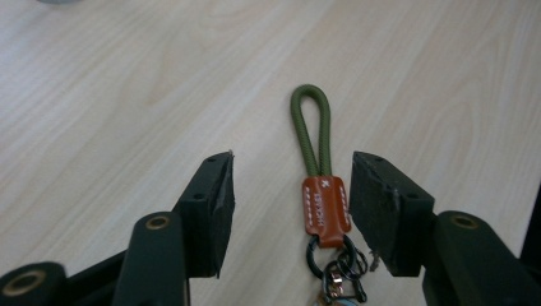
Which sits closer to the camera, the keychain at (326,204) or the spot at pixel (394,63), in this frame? The keychain at (326,204)
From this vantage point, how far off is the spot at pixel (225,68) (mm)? Approx. 195 millimetres
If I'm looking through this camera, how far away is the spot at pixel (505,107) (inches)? Approx. 7.9 inches
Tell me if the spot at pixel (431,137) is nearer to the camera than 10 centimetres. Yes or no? No
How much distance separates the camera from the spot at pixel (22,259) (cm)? Approx. 14.1 centimetres
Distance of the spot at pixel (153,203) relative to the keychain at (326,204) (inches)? Approx. 3.8 inches
